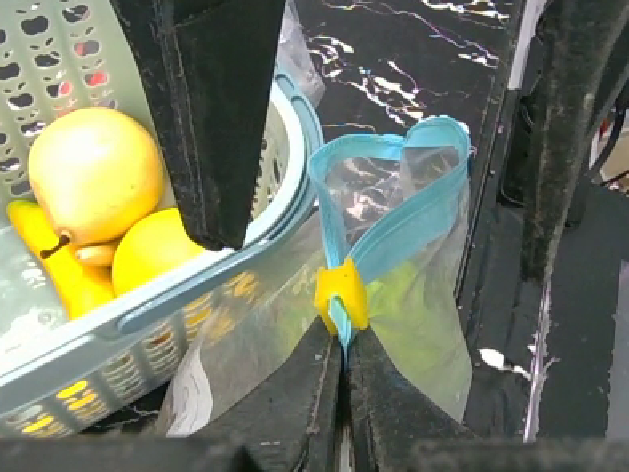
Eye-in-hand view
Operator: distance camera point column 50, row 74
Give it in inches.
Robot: 14.8in.
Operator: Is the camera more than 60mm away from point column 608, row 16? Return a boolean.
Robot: True
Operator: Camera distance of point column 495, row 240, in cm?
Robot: 47.4cm.
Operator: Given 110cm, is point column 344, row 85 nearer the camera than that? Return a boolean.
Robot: True
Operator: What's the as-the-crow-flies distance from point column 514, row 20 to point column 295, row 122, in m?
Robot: 0.411m.
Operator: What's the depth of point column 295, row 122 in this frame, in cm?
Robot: 28.4cm.
